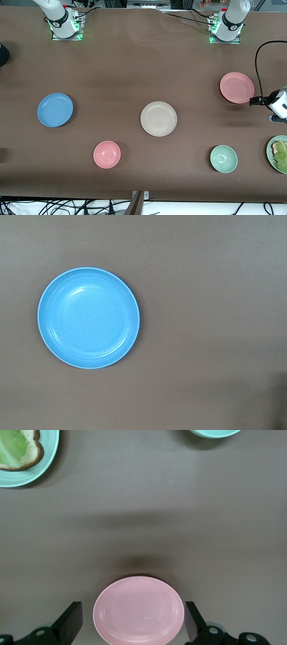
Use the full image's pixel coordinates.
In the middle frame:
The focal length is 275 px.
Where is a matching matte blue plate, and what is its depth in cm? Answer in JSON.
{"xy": [88, 317], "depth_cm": 55.1}
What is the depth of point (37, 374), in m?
0.590
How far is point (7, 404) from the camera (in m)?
0.608
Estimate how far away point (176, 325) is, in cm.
56.1
